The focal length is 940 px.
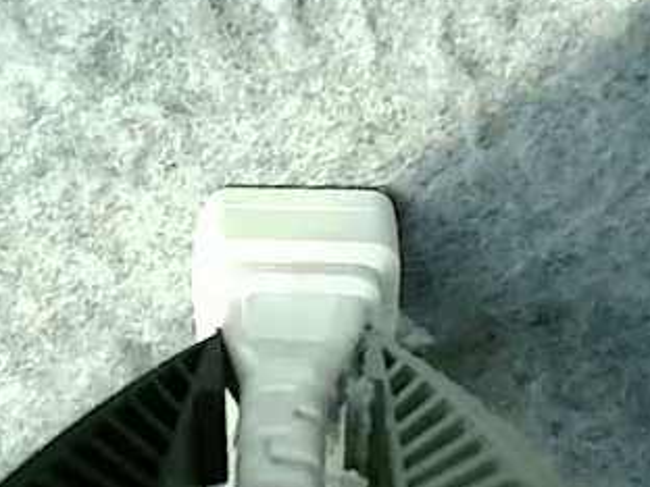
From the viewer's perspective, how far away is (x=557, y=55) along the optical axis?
10.2 cm

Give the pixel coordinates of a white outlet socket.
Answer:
(296, 246)

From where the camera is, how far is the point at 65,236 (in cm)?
11.2

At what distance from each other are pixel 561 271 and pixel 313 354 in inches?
1.34

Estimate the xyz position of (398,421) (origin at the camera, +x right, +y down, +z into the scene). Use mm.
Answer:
(8, 20, 105)

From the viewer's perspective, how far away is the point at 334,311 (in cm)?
12.2

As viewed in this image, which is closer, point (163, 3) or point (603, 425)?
point (163, 3)

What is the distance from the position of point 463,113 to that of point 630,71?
0.018 metres

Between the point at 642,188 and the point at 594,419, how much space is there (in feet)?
0.148

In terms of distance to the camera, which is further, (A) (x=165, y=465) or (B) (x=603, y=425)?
(B) (x=603, y=425)

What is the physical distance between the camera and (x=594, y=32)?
0.100 meters

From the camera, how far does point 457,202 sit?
0.377ft

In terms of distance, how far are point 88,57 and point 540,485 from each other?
2.48 inches

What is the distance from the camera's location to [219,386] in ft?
0.389

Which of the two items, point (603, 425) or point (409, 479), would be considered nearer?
point (409, 479)

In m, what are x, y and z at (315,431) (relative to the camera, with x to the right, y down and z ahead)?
(-0.001, 0.023, 0.117)

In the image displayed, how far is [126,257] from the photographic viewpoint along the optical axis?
4.53 inches

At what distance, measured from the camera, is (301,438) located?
0.116 metres

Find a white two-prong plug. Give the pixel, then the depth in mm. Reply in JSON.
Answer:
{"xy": [296, 411], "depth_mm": 118}
